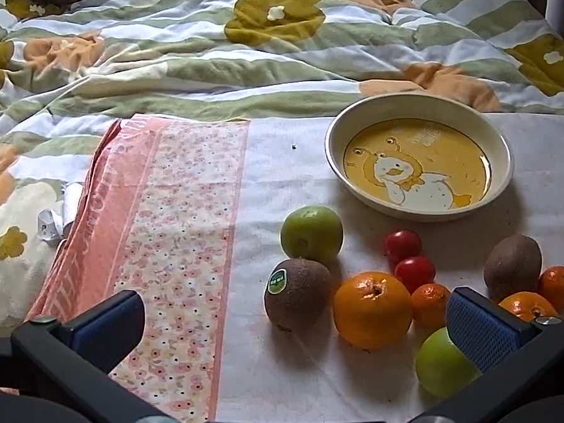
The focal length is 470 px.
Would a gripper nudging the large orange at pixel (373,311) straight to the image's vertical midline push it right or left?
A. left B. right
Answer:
A
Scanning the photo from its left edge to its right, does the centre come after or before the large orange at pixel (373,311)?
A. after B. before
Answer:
B
